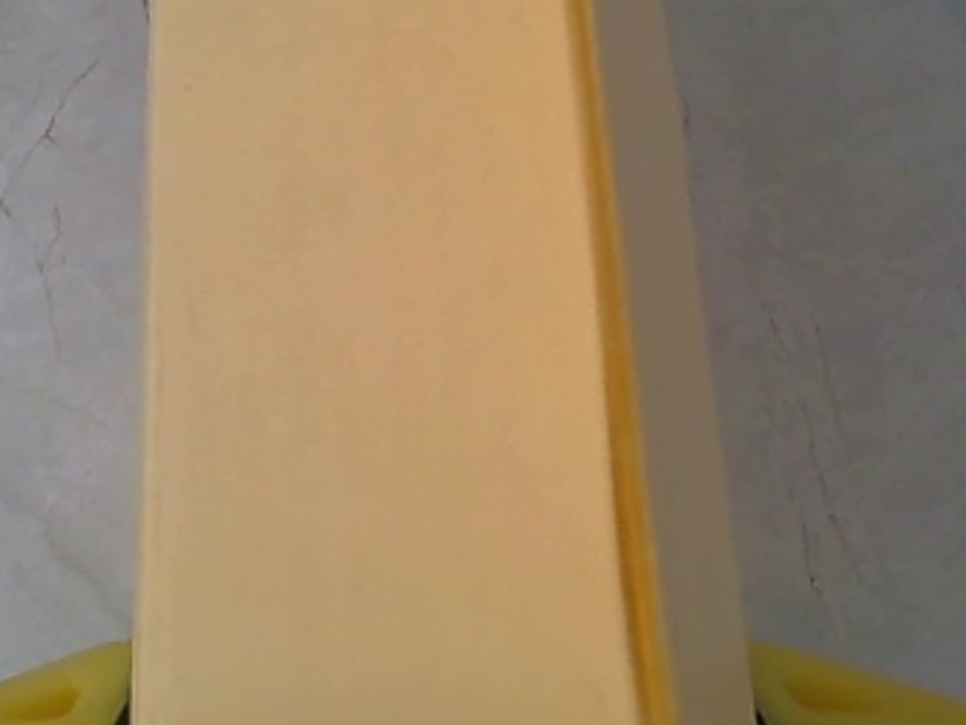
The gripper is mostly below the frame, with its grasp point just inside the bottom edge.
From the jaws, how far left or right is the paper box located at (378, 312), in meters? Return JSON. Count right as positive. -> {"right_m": -0.004}
